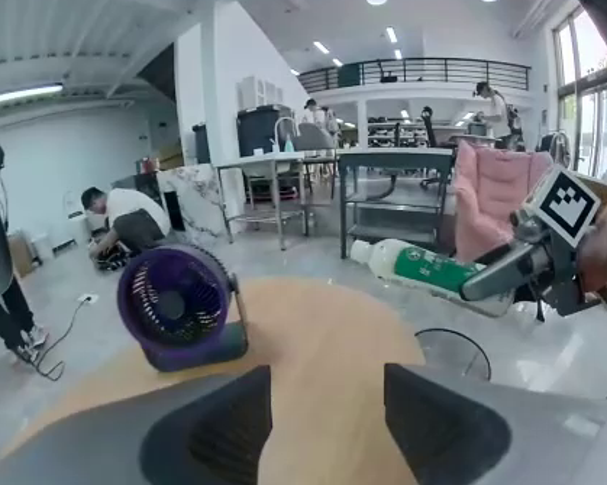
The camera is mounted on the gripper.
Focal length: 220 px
> From where this photo was taken, how far away is the spot at pixel (178, 262)? Report lengths in cm.
I'd say 27 centimetres.
> From where this photo was taken, how far away is the spot at pixel (506, 142)? Report lengths in cm.
Somewhere near 181 centimetres.
> How far apart are the spot at pixel (209, 209) and the spot at pixel (186, 122) in real space, point to point? Report lengths in cm.
Around 141 centimetres.
> Compared with the spot at pixel (186, 122), is the spot at pixel (349, 239) farther from the camera?
No.
> Give me the direct distance from the spot at pixel (178, 262) to the spot at pixel (317, 319). Report lengths in cm.
Roughly 25 centimetres.
> camera to the spot at pixel (317, 319) distance pls
Report lengths in cm.
Somewhere near 38 centimetres.
